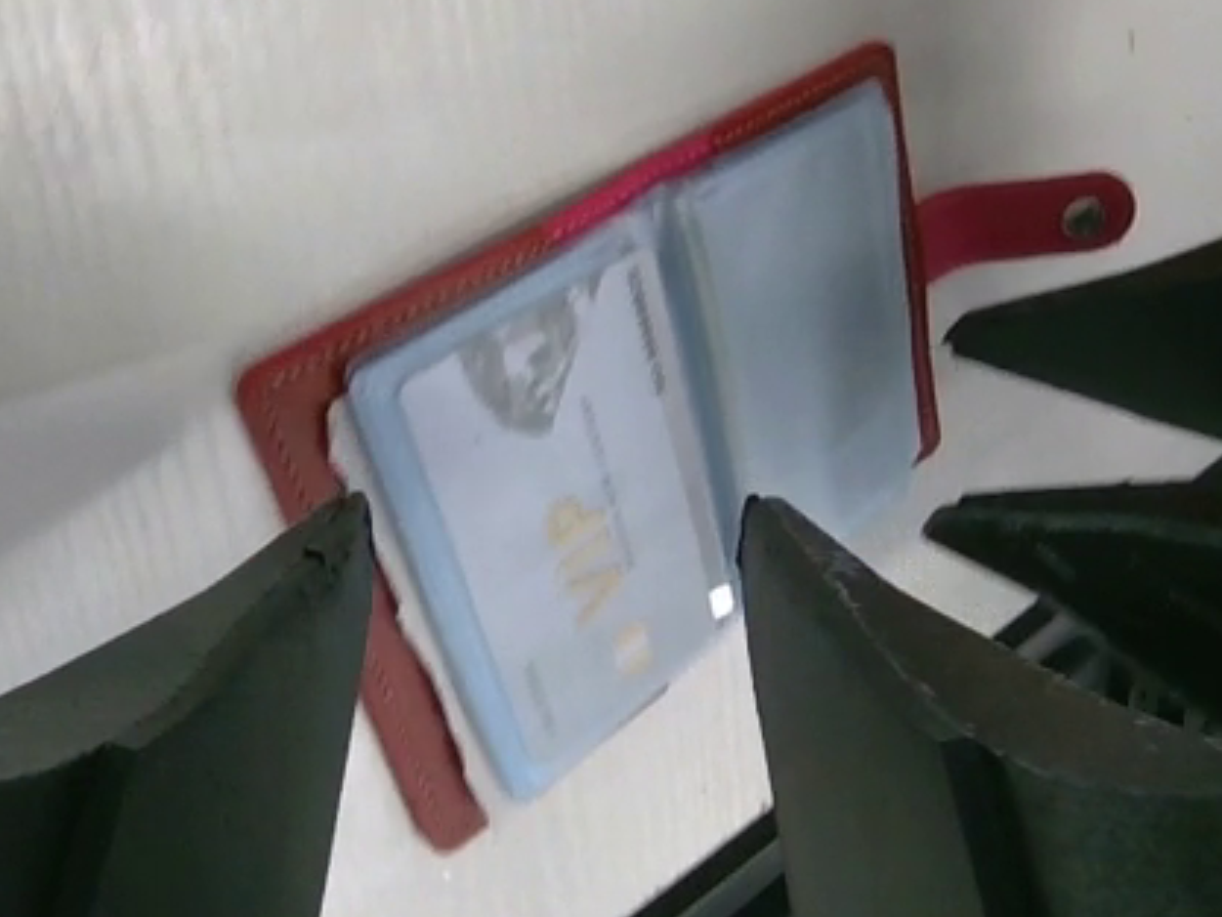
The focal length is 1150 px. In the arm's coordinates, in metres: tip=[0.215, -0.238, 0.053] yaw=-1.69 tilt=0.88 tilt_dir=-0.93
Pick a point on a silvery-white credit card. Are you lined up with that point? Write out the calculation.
Silvery-white credit card: at (531, 429)
Going straight down, the gripper lands at: (378, 433)
Gap right in the image ≈ 0.030 m
Gap up in the image ≈ -0.007 m
Image right, in the arm's axes = (cos(yaw), sin(yaw)) = (cos(-1.69), sin(-1.69)) = (-0.119, -0.993)
Image up, in the arm's axes = (-sin(yaw), cos(yaw)) = (0.993, -0.119)
Move = gap right × image right + gap up × image up = 0.030 × (-0.119, -0.993) + (-0.007) × (0.993, -0.119) = (-0.011, -0.029) m
New position = tip + move = (0.215, -0.238) + (-0.011, -0.029) = (0.204, -0.267) m
Length of the move = √((-0.011)² + (-0.029)²) = 0.031 m
Lined up (within 0.02 m)? 0.031 ≥ 0.02, so no
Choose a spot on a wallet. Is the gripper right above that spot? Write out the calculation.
Wallet: at (693, 341)
Going straight down, the gripper lands at: (378, 433)
Gap right in the image ≈ 0.066 m
Gap up in the image ≈ 0.003 m
Image right, in the arm's axes = (cos(yaw), sin(yaw)) = (cos(-1.69), sin(-1.69)) = (-0.119, -0.993)
Image up, in the arm's axes = (-sin(yaw), cos(yaw)) = (0.993, -0.119)
Move = gap right × image right + gap up × image up = 0.066 × (-0.119, -0.993) + 0.003 × (0.993, -0.119) = (-0.005, -0.066) m
New position = tip + move = (0.215, -0.238) + (-0.005, -0.066) = (0.210, -0.304) m
Length of the move = √((-0.005)² + (-0.066)²) = 0.066 m
Lined up (within 0.02 m)? 0.066 ≥ 0.02, so no
